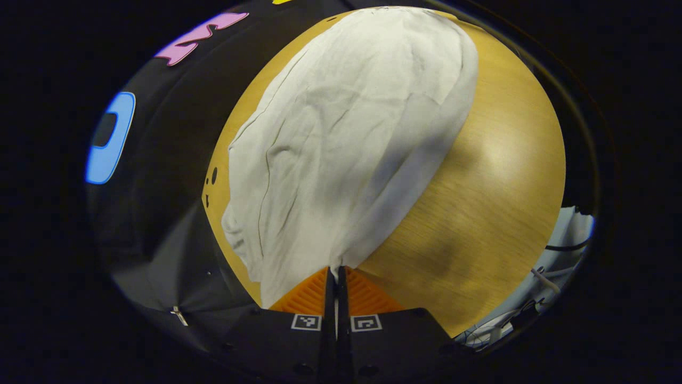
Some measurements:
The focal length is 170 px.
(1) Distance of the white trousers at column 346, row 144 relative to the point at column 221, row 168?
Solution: roughly 401 mm
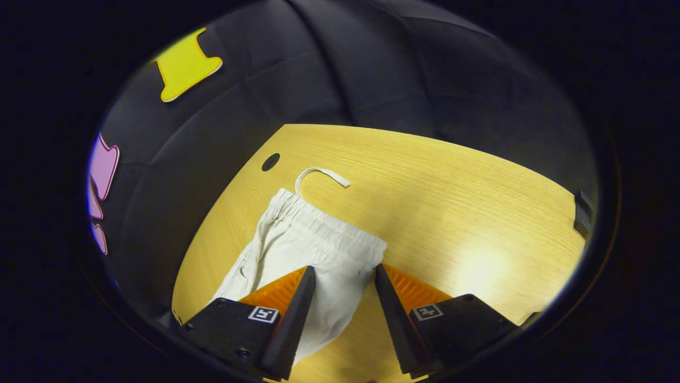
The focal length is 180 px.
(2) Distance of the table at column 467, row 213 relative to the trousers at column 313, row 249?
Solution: roughly 160 mm
